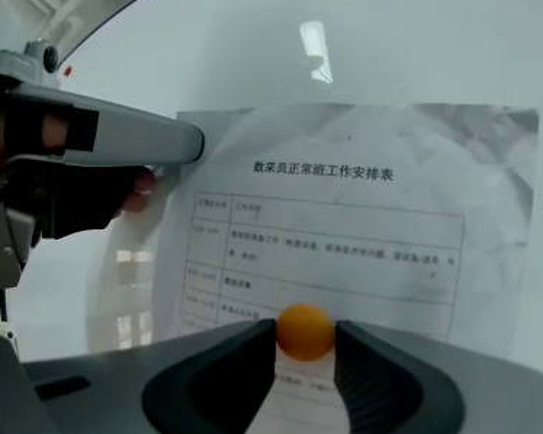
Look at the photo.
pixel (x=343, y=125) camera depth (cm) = 11.8
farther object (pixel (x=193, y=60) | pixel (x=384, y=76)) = pixel (x=193, y=60)
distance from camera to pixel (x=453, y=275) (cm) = 8.7
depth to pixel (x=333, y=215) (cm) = 11.4
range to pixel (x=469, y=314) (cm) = 8.0
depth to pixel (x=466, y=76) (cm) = 9.3
